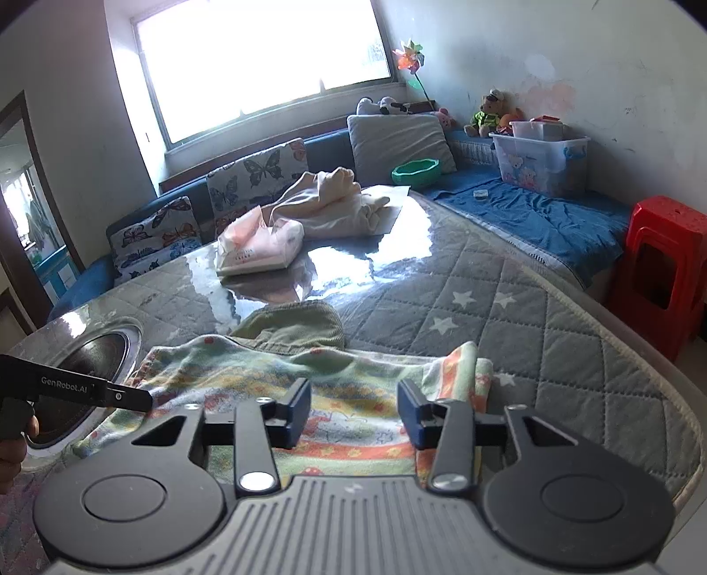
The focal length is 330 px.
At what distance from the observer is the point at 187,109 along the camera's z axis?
214.0 centimetres

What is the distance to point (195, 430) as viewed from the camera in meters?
0.07

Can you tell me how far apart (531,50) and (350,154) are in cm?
124.3

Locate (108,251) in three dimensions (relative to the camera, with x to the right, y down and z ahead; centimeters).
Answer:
(-167.8, -37.9, 177.8)

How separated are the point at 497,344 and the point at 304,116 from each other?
2611 millimetres

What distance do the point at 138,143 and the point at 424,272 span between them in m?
2.15

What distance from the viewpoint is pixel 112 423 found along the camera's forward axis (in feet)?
0.71

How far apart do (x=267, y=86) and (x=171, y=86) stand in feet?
2.79

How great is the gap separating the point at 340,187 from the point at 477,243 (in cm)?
25.7

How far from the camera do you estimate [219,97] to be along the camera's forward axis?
2177 millimetres

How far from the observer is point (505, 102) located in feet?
4.71

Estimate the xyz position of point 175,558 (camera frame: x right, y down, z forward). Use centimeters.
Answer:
(-2.6, 3.8, 3.3)

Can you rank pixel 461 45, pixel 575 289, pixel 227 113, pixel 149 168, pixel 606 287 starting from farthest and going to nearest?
pixel 227 113
pixel 149 168
pixel 461 45
pixel 606 287
pixel 575 289

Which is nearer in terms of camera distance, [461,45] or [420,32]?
[461,45]

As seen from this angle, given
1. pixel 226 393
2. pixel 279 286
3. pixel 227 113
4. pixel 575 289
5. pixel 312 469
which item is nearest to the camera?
pixel 312 469

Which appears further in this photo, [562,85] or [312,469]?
[562,85]

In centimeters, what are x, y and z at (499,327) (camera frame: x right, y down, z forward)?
(11.7, 1.7, 24.5)

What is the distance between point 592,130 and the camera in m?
0.99

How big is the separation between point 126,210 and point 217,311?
199.5cm

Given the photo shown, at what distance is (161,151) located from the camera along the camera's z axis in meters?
2.06

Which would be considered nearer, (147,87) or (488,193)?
(488,193)

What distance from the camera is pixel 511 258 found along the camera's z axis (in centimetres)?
32.0

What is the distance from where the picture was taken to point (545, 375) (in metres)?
0.19
